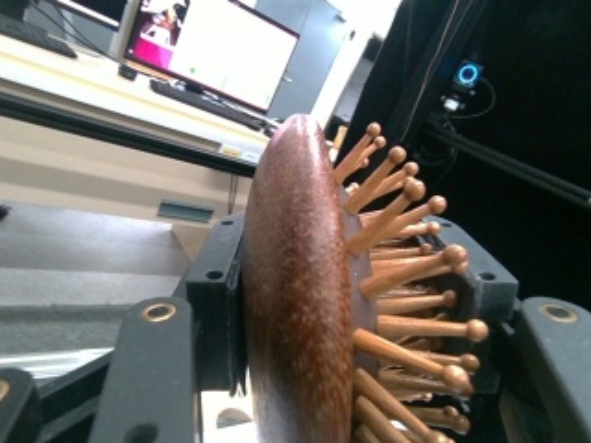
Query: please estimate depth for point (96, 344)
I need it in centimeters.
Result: 123.8 centimeters
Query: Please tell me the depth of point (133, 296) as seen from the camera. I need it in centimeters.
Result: 152.3 centimeters
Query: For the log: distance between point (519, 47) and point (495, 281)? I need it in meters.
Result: 1.460 meters
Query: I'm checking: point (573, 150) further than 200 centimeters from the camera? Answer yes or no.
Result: no
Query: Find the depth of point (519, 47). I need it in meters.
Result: 1.252 meters
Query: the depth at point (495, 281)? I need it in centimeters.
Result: 7.9 centimeters
